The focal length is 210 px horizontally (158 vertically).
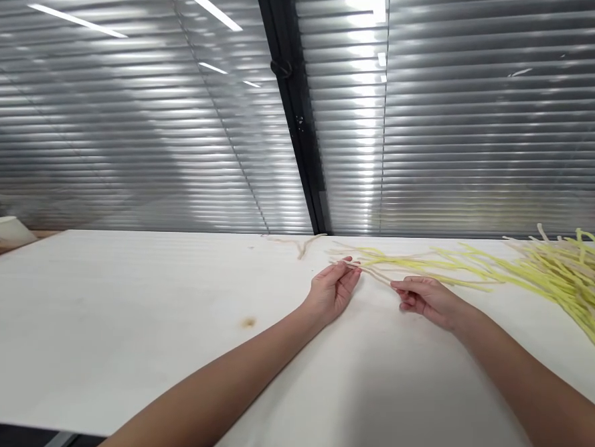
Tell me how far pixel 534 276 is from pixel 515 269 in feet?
0.104

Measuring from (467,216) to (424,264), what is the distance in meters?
0.326

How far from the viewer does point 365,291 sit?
14.63 inches

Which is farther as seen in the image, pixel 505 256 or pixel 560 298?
pixel 505 256

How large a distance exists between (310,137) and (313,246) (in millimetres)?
317

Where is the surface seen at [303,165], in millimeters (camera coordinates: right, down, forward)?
(14, -165, 470)

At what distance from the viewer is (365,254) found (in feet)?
1.494

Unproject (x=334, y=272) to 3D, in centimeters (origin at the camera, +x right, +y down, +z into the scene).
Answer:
(5.7, 10.3, 32.6)

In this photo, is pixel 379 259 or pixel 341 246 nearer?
pixel 379 259

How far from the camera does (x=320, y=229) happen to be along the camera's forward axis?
0.582m

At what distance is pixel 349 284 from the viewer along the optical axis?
1.119 feet

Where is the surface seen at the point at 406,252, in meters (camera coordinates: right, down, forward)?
(0.244, 0.088, 0.435)

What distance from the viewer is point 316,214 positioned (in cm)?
55.1

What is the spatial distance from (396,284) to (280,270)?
10.11 inches

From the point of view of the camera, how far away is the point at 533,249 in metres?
0.340

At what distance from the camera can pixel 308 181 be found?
49.2 centimetres

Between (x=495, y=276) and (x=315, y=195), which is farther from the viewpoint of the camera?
(x=315, y=195)

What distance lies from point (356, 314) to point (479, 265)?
0.928 ft

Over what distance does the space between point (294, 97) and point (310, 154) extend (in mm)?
125

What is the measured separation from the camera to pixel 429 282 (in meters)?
0.294

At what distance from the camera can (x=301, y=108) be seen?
40.3 cm
